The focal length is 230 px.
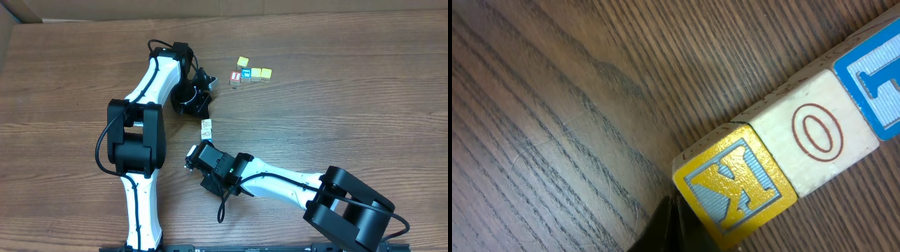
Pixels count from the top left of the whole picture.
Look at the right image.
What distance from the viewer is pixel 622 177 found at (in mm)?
103

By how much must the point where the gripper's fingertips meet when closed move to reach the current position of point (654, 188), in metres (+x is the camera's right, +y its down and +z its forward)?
(-0.008, -0.006, 0.008)

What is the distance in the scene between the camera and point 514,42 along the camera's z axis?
0.336 feet

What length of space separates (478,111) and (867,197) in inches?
7.10

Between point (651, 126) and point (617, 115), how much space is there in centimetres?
1.6

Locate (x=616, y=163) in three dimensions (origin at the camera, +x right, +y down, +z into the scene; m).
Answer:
(-0.026, 0.017, 0.103)

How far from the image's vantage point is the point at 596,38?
10.1 cm

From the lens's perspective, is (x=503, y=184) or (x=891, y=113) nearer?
(x=891, y=113)

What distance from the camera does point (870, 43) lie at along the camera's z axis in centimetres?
7.5

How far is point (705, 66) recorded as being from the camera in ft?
0.329

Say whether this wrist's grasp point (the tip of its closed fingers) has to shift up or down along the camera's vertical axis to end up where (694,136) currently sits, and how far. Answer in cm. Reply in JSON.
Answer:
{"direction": "up", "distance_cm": 3.0}

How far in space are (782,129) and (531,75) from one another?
0.353 feet

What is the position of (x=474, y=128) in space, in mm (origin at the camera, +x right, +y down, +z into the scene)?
(-92, 2, 104)

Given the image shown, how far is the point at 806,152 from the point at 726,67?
0.048 m

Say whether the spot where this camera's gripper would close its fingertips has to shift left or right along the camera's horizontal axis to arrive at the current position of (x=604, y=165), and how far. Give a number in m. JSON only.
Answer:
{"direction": "left", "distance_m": 0.031}

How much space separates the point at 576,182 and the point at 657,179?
1.47 inches

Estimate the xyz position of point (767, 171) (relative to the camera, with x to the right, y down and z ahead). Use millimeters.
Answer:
(31, 16, 76)

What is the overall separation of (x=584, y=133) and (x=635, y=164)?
0.087ft

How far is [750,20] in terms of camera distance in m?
0.099

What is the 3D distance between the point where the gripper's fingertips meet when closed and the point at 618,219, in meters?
0.028

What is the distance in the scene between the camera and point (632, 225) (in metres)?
0.103

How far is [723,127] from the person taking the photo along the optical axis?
0.301ft

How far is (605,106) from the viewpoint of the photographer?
0.102 meters

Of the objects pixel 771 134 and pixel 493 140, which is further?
pixel 493 140

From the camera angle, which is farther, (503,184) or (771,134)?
(503,184)
